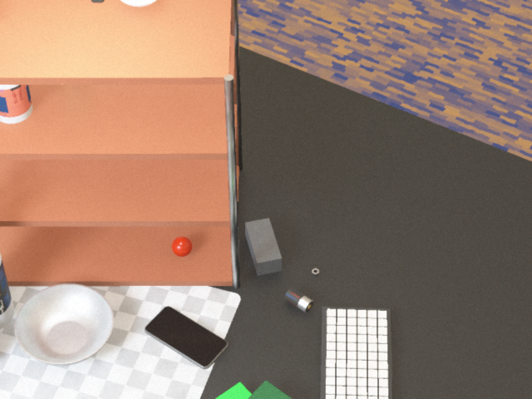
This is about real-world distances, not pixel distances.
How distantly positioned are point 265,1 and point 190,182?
1.748 meters

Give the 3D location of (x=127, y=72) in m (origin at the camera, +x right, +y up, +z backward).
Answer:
(-0.223, 0.205, -2.119)

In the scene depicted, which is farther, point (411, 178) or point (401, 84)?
point (401, 84)

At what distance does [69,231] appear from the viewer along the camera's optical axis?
259.6cm

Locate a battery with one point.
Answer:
(298,299)

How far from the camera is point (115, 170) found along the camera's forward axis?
246.1 centimetres

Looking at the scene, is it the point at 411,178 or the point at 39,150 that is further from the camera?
the point at 411,178

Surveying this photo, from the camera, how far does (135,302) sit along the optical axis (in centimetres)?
249.7

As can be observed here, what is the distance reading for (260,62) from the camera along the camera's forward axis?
293.9 cm

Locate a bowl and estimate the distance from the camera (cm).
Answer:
[64,324], 246.0 cm

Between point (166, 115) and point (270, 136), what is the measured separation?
0.516 metres

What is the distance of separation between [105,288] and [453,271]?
672 mm

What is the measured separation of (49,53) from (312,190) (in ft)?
2.408

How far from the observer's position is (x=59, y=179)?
2447mm

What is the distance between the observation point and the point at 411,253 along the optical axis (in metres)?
2.576

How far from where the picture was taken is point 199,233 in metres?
2.589

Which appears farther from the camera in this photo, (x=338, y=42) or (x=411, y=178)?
(x=338, y=42)

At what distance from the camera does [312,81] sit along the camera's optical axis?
2.898m

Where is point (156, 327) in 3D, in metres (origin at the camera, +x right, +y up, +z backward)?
(-0.204, -0.240, -2.448)
